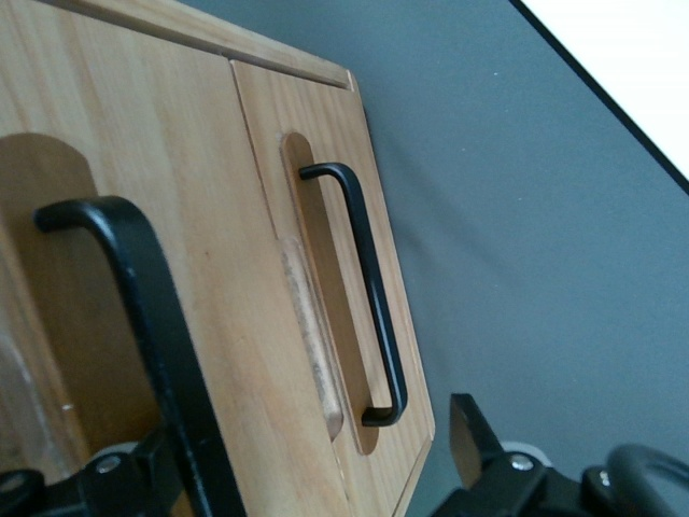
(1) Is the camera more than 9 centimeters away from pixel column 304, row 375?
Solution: yes
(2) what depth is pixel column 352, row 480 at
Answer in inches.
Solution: Maybe 9.9 inches.
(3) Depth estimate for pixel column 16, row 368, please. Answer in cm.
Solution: Roughly 10.8 centimeters.
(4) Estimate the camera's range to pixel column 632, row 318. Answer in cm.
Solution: I'd say 31.0 centimeters.
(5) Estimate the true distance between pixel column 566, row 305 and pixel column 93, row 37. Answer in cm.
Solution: My estimate is 34.1 centimeters.
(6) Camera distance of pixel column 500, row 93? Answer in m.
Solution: Somewhere near 0.310 meters.
